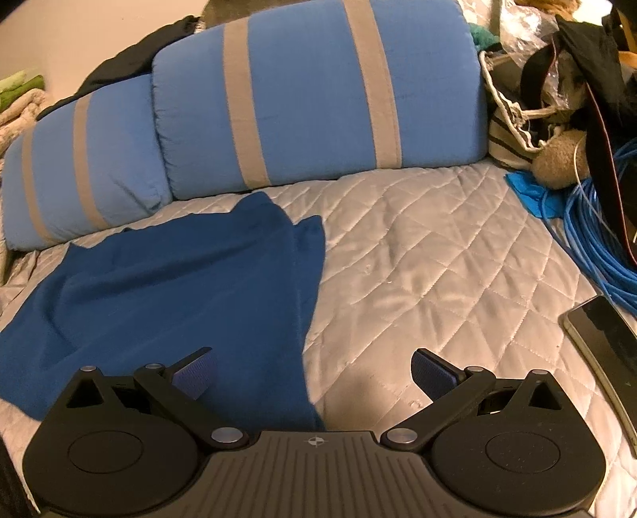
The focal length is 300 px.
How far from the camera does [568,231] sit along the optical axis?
0.850 feet

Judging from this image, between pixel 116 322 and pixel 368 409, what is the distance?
0.258 meters

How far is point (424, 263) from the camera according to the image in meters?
0.279

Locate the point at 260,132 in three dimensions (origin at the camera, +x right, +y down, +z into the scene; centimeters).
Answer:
(-9.0, -23.2, 43.1)

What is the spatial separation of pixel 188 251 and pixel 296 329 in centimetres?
20.3

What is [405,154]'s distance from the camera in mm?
430

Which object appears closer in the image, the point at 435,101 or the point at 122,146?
the point at 435,101

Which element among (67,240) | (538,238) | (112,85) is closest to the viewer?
(538,238)

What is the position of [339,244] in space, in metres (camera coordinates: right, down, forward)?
(0.026, -0.040, 0.342)

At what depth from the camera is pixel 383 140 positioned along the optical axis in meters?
0.420

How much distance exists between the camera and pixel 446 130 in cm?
39.8

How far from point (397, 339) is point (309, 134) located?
347 millimetres

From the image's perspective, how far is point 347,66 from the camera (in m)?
0.368

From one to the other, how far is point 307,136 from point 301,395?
386mm

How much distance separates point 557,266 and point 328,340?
0.836ft

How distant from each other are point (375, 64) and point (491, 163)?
0.243 m

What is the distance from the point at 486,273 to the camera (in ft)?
0.839

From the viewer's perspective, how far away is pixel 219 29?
0.371 metres

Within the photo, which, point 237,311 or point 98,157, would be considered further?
point 98,157

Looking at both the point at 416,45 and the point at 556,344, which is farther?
the point at 416,45

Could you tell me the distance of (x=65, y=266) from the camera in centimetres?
39.8

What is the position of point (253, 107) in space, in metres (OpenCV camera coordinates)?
(-0.101, -0.272, 0.411)

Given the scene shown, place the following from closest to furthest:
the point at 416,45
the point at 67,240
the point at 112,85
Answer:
1. the point at 416,45
2. the point at 112,85
3. the point at 67,240
